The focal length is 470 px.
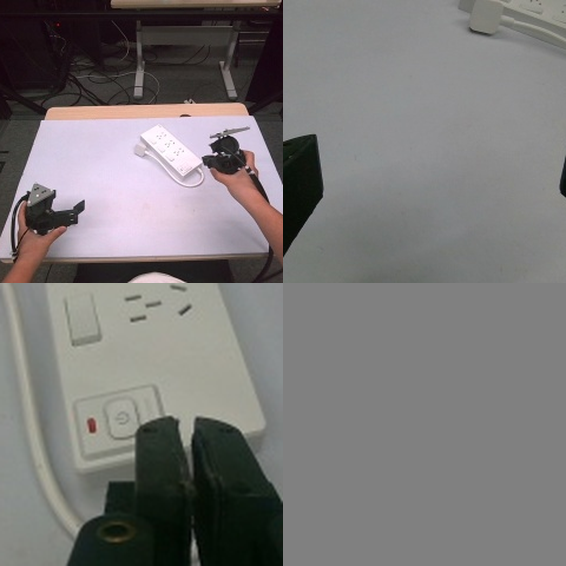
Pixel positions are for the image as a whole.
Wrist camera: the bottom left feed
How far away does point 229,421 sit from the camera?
8.01 inches

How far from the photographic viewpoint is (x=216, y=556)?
0.252ft

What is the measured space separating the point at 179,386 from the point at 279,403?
0.055 meters

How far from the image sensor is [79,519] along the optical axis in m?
0.211

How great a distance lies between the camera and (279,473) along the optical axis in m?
0.217

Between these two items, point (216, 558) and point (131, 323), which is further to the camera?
point (131, 323)

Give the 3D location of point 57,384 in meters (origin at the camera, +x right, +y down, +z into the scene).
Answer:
(-0.043, -0.021, 0.245)

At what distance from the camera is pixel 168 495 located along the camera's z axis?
0.078m

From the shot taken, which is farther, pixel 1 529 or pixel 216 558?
pixel 1 529

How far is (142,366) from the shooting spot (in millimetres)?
217

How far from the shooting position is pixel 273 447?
0.732ft

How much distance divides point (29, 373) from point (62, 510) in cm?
7.0

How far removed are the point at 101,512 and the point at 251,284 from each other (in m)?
0.151

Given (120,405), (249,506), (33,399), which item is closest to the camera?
(249,506)

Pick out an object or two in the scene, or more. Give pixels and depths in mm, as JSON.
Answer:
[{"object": "red light", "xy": [90, 427], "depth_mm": 205}, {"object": "power button", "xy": [118, 416], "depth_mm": 206}]

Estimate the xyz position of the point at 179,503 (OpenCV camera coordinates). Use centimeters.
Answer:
(0.6, 1.3, 7.8)

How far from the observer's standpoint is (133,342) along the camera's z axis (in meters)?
0.223
